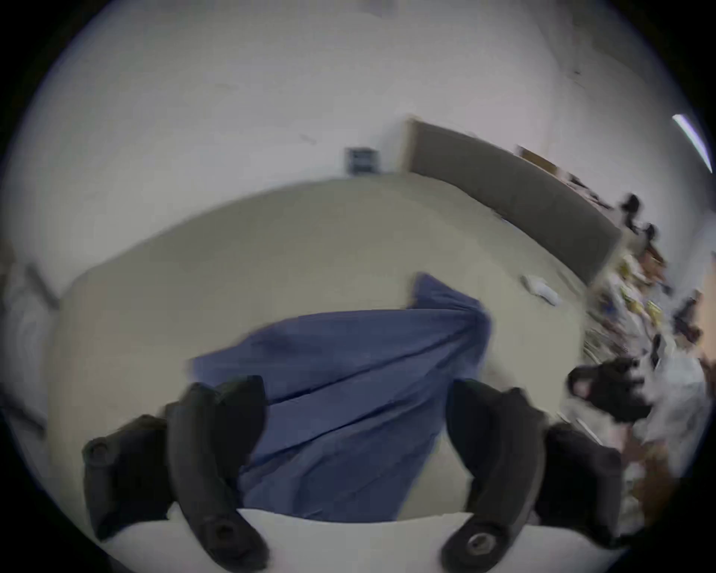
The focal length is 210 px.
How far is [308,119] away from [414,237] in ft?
2.290

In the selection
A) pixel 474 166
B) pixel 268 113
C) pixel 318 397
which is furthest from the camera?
pixel 474 166

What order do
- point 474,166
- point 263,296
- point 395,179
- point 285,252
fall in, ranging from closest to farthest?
point 263,296, point 285,252, point 474,166, point 395,179

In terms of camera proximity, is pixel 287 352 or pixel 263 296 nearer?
pixel 287 352

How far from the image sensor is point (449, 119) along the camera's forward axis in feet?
3.540

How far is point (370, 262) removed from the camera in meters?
0.506

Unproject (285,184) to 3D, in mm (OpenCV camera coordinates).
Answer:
(-329, -468, 851)

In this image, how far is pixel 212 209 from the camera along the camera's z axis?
68.7cm

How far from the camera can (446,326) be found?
13.92 inches

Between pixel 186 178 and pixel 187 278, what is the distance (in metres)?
0.482

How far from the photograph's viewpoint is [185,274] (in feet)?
1.412

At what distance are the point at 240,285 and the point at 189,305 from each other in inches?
5.18

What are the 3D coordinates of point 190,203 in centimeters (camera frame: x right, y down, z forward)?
(-68.0, -34.2, 63.7)

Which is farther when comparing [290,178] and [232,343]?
[290,178]

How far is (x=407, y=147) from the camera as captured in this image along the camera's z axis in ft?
3.413

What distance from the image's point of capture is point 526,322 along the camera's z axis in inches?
16.54

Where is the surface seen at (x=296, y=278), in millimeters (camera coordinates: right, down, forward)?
(-136, -20, 452)

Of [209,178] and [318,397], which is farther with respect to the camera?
[209,178]

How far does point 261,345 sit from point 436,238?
0.553m

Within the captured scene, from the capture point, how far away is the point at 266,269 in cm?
46.4

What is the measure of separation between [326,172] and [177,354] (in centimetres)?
96.3

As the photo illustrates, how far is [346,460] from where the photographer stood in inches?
8.71

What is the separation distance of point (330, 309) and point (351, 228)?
0.299 m
